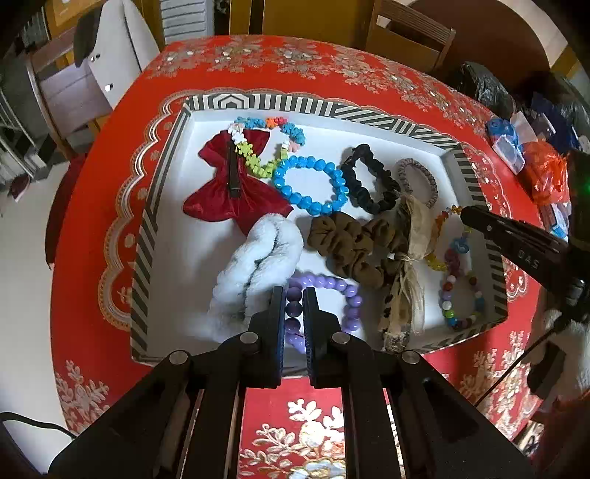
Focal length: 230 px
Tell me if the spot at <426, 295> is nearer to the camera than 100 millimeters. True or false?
false
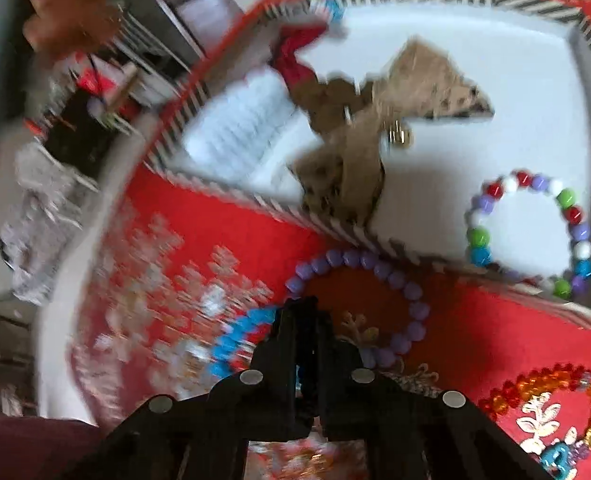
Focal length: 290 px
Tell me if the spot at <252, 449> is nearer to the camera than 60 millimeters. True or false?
false
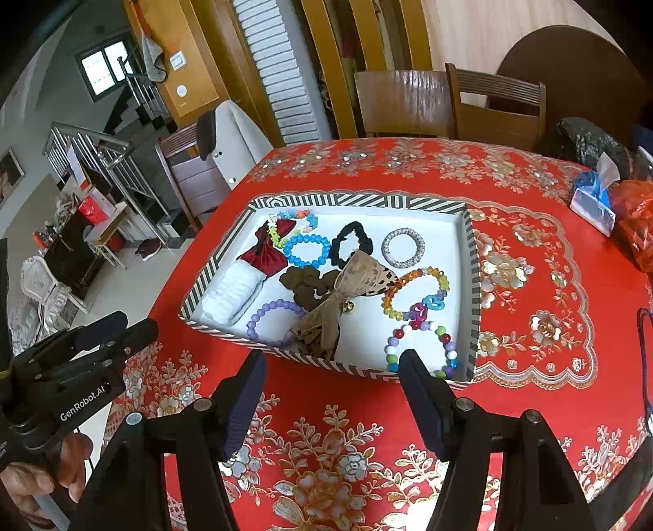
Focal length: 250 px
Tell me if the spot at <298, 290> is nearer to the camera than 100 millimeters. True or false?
false
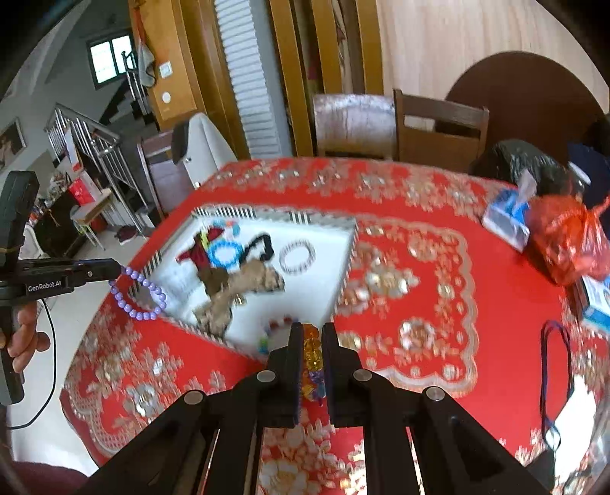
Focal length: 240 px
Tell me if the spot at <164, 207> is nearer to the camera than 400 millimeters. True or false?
false
